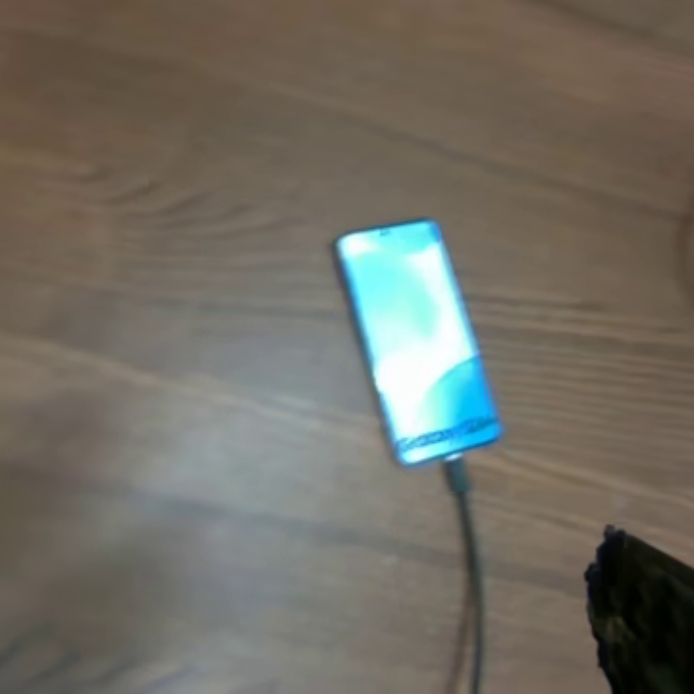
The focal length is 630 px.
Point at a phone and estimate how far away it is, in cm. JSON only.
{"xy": [407, 307], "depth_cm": 41.6}
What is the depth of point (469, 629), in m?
0.39
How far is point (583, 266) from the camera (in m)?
0.46
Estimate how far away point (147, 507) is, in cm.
36.4
